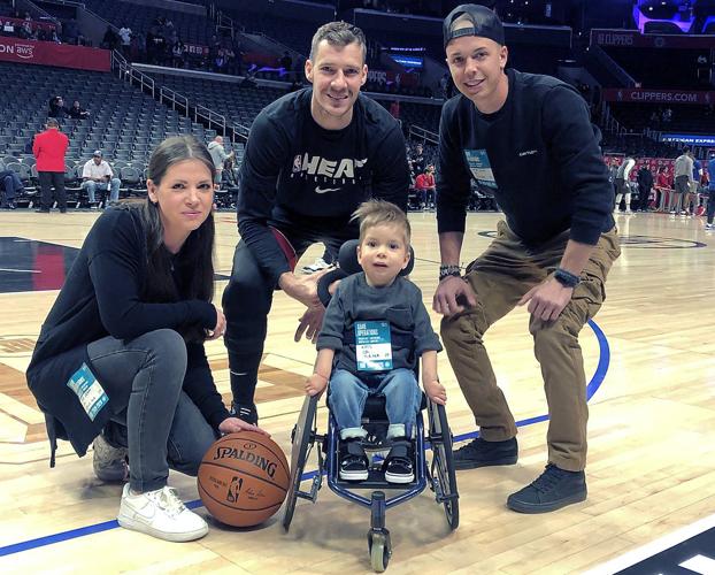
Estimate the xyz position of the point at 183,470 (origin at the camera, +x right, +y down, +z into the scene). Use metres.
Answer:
(-0.56, 0.59, 2.76)

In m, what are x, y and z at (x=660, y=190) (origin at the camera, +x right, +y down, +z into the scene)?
(8.91, -2.86, 25.14)

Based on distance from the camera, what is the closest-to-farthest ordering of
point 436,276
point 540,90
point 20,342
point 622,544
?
point 622,544, point 540,90, point 20,342, point 436,276

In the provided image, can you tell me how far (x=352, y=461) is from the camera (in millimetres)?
2430

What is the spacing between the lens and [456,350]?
126 inches

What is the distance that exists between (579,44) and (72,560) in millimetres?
40305

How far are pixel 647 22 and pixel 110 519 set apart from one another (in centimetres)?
4264

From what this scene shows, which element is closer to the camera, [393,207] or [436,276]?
[393,207]

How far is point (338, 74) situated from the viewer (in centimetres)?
305

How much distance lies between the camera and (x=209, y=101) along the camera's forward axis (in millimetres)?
24062

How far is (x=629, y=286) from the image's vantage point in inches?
325

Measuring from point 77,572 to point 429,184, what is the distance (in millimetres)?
18697

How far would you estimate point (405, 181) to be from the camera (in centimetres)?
346

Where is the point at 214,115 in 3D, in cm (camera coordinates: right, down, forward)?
(-380, -456, 2269)

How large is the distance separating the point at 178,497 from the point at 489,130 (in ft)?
5.35

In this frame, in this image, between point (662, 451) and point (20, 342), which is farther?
point (20, 342)

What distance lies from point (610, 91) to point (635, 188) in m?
13.6

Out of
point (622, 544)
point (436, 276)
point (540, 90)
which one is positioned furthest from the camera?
point (436, 276)

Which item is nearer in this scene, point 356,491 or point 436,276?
point 356,491

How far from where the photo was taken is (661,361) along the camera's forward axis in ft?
16.5

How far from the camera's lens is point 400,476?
7.86 ft

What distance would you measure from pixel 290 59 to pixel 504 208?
26.1m

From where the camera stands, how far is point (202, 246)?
2789mm
